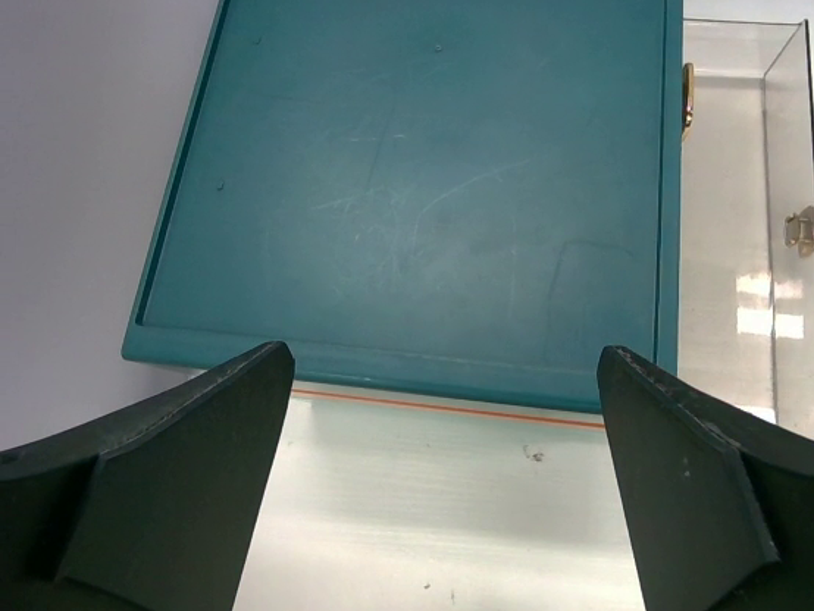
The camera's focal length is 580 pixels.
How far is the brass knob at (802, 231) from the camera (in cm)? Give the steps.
True size ≈ 3.6 cm
Edge pixels: (802, 210), (802, 256)
Apparent size = 256 − 210 = 46 px
Depth = focal length × true size / apparent size = 580 × 3.6 / 46 = 45.4 cm
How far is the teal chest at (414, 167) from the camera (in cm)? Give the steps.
True size ≈ 22.0 cm
Edge pixels: (173, 164), (679, 171)
Apparent size = √((679 − 173)² + (171 − 164)²) = 506 px
Depth = focal length × true size / apparent size = 580 × 22.0 / 506 = 25.2 cm
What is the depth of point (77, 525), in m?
0.067
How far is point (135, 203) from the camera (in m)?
0.459
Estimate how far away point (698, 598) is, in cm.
9.0
